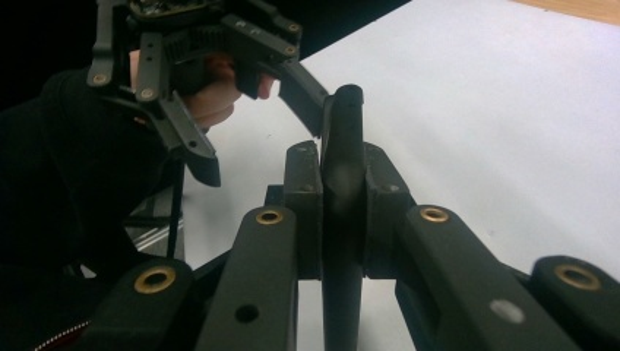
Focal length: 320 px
[request] What's the distance from my viewpoint to point (281,72)?
A. 8.7 cm
B. 17.0 cm
C. 12.2 cm
D. 6.2 cm
[reply] B
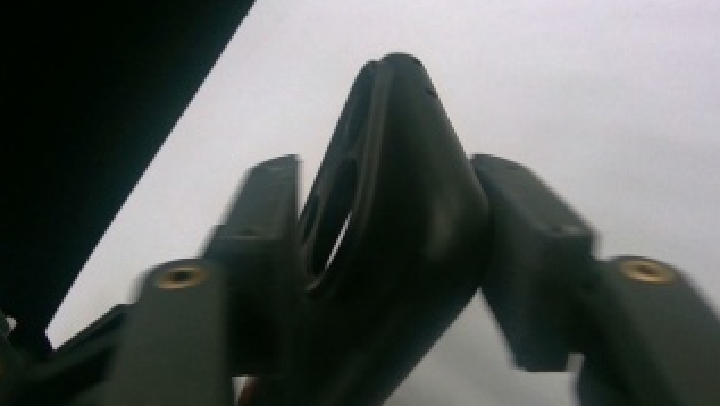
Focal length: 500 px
[request] What's the distance from my viewpoint to point (380,307)?
A. 8.1 cm
B. 13.4 cm
C. 4.9 cm
D. 22.1 cm
[reply] A
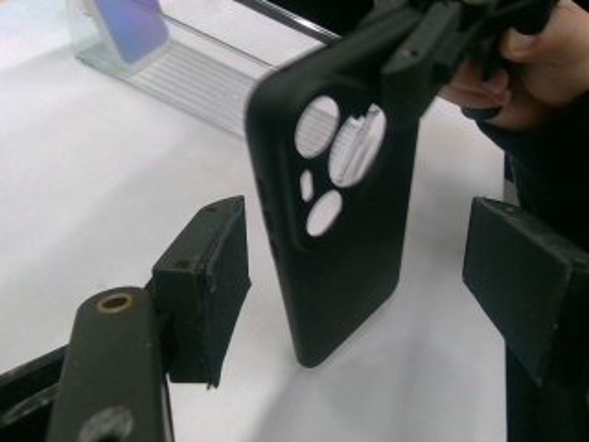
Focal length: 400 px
[request] What's the distance from my viewpoint to point (275,118)?
A. 10.1 cm
B. 26.3 cm
C. 6.2 cm
D. 16.3 cm
[reply] A
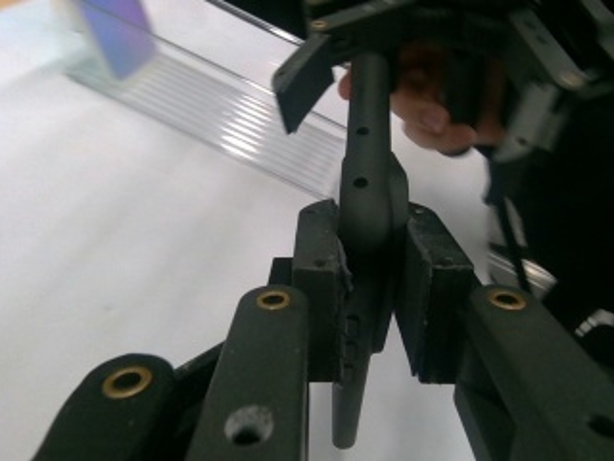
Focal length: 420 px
[request] What's the distance from my viewpoint to point (68,385)?
A. 21.3 cm
B. 13.7 cm
[reply] A
